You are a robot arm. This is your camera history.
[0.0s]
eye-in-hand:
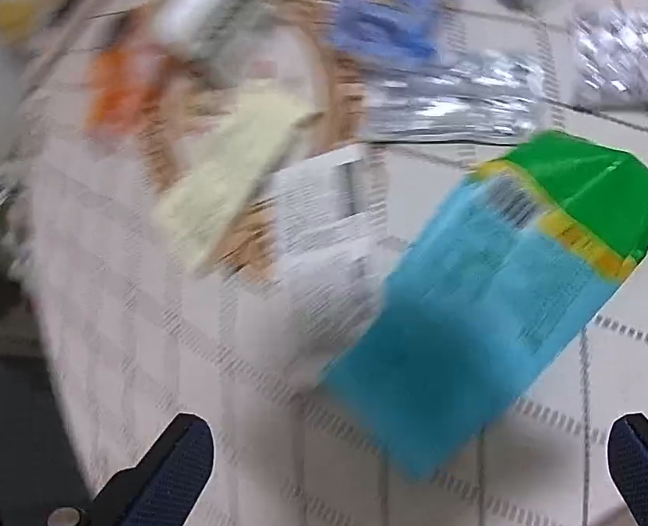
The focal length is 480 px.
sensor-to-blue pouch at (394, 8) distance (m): 0.295
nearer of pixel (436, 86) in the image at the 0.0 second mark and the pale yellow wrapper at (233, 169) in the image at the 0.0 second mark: pixel (436, 86) in the image at the 0.0 second mark
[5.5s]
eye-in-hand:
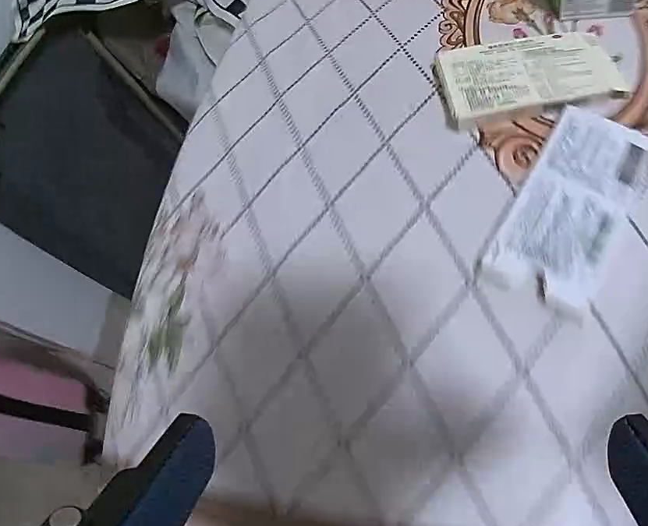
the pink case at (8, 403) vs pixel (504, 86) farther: pink case at (8, 403)
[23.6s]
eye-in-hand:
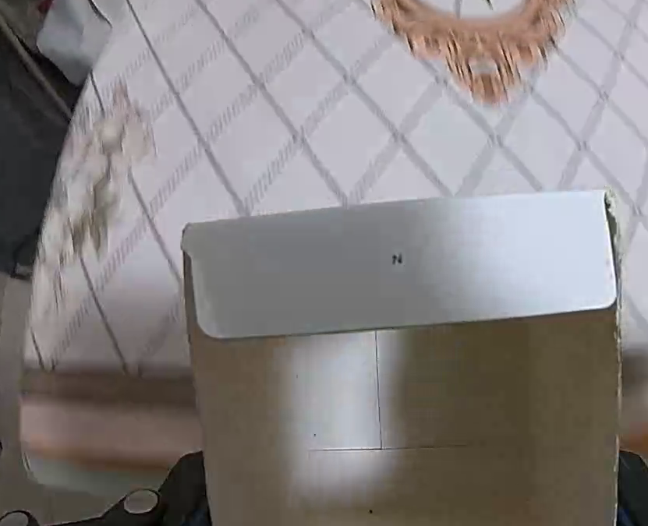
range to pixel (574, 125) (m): 0.332
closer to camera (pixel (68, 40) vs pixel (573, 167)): pixel (573, 167)
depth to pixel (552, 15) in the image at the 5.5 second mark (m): 0.342
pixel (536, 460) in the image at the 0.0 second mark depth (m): 0.201
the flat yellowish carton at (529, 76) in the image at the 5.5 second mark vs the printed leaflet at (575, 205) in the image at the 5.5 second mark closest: printed leaflet
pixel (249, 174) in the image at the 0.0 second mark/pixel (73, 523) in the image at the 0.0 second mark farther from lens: pixel (249, 174) in the image at the 0.0 second mark
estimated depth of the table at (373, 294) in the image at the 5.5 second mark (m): 0.291
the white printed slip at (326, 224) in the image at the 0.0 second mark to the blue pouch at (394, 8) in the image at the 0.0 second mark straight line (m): 0.157
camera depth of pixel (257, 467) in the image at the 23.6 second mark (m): 0.079
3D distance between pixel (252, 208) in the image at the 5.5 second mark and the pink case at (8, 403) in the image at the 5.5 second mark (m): 0.921
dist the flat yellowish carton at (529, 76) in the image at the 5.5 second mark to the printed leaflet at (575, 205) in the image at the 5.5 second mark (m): 0.116
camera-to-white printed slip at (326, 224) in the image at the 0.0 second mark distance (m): 0.284
